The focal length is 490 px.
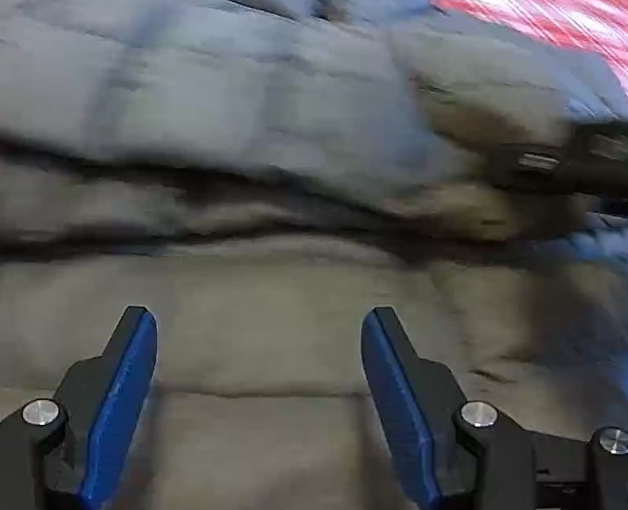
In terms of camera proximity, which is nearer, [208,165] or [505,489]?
[505,489]

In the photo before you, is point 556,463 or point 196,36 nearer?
point 556,463

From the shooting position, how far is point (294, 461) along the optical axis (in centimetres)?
13.0

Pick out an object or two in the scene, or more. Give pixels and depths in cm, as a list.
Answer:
- grey puffer jacket (251,87): 19.5 cm

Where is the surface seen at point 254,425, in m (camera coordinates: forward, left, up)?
(0.135, 0.016, -0.049)

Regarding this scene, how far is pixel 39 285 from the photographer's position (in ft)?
0.47

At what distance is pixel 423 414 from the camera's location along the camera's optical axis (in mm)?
84

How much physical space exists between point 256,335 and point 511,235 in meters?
0.11

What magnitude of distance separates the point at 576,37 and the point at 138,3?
0.49 m

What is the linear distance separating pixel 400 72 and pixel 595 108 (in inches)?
6.39

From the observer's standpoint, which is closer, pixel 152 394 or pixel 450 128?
pixel 152 394

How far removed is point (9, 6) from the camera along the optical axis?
17.6cm

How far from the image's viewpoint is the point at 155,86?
178mm

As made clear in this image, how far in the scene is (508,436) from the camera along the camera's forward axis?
0.07m

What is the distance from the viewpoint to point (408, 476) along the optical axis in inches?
3.16

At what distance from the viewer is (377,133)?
0.20 m

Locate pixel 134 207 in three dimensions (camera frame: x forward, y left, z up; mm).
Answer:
(162, 62, 16)

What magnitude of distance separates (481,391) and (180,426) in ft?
0.31
